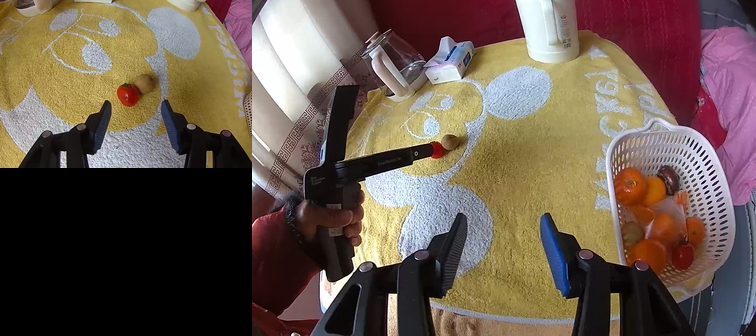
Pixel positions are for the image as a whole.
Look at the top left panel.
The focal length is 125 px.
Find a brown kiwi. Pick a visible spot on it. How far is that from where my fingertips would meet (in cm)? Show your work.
Where the fingertips would meet: pixel (135, 103), depth ≈ 13.1 cm
Brown kiwi: pixel (144, 84), depth ≈ 16.0 cm
Forward = object depth - fingertip depth = 16.0 - 13.1 = 2.9 cm
Right of the fingertips ≈ 1.1 cm
Down from the fingertips ≈ -1.8 cm
Distance = √(forward² + right² + down²) = √(2.9² + 1.1² + (-1.8)²) = 3.6 cm
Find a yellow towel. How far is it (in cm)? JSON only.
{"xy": [36, 67], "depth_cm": 15.0}
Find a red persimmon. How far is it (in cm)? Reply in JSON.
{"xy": [128, 94], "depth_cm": 14.8}
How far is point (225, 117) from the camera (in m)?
0.19
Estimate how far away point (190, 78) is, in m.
0.21
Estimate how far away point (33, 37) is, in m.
0.17
